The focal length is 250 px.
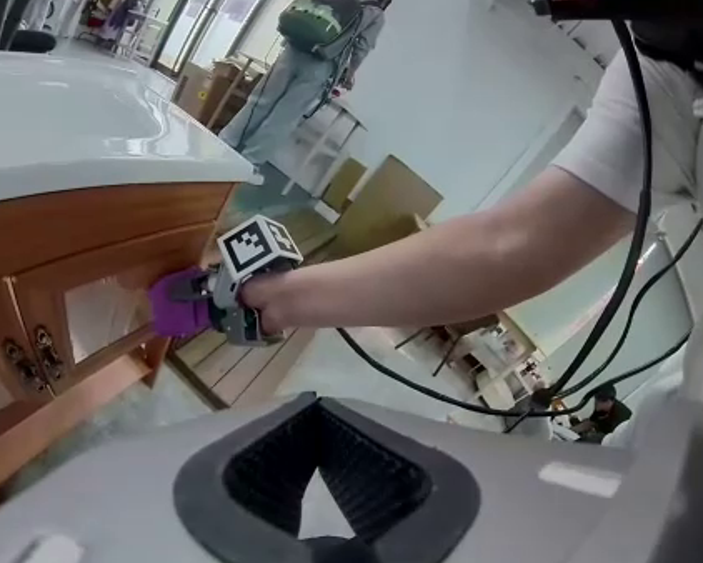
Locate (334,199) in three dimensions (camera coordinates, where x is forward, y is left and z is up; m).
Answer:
(2.474, 0.167, 0.840)

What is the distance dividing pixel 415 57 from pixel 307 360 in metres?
2.698

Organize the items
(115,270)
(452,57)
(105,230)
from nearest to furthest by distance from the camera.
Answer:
(105,230) < (115,270) < (452,57)

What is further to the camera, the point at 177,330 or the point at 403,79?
the point at 403,79

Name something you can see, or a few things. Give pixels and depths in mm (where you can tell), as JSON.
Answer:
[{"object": "backpack", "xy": [334, 27]}, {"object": "cloth", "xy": [177, 300], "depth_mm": 294}, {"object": "door handles", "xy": [44, 357]}]

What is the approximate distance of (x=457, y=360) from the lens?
102.05 inches

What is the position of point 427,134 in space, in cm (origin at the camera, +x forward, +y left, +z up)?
(210.6, -72.7, 134.8)

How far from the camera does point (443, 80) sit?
1.901 m

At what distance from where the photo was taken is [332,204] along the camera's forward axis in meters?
2.494

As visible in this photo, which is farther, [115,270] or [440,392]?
[440,392]

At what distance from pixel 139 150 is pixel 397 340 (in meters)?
2.049

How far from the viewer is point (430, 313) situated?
244 millimetres

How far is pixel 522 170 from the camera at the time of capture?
2039 mm

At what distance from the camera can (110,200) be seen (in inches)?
6.32

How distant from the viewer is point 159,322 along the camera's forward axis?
0.295m

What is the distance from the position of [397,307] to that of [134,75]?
0.676 meters

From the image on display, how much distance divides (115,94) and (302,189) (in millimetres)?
2065

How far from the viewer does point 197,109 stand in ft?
5.676
